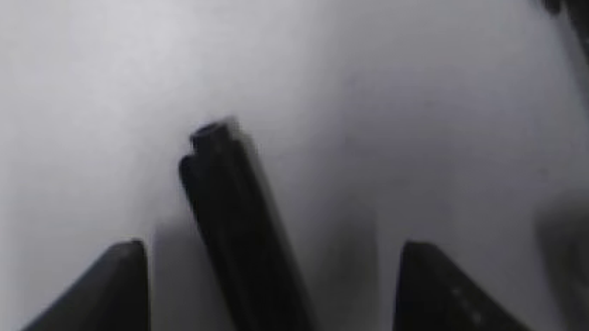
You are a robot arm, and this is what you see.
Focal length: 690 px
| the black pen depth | 0.13 m |
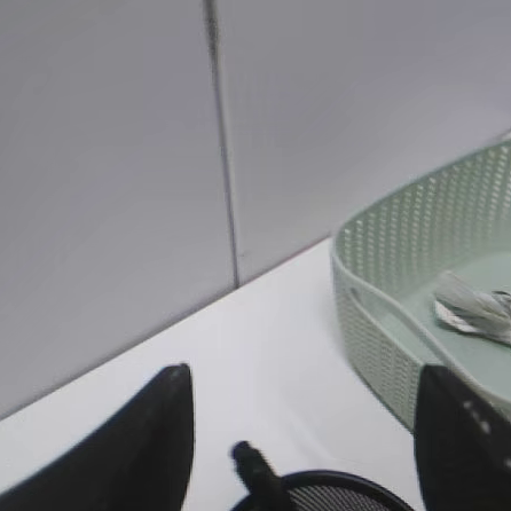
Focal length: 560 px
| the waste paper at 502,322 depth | 0.36 m |
